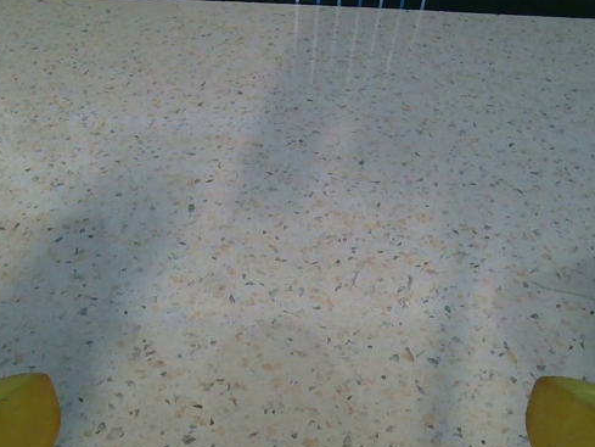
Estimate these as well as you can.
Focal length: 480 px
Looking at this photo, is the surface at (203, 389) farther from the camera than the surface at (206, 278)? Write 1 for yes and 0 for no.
0

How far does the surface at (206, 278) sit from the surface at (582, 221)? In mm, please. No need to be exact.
It's about 187 mm.

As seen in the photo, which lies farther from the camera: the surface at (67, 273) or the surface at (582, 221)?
The surface at (582, 221) lies farther out.

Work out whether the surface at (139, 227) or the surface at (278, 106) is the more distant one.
The surface at (278, 106), it's more distant.

